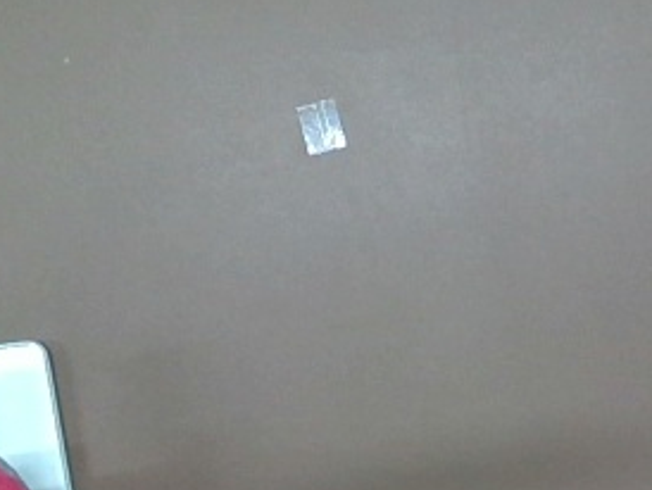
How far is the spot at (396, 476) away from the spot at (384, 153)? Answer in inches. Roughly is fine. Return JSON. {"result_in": 8}
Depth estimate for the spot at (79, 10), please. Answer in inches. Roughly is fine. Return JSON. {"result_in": 24}
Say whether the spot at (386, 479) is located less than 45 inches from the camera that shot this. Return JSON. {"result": true}
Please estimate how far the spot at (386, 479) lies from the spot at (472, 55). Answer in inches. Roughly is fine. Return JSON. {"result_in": 11}
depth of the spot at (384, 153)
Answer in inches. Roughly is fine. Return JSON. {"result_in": 23}
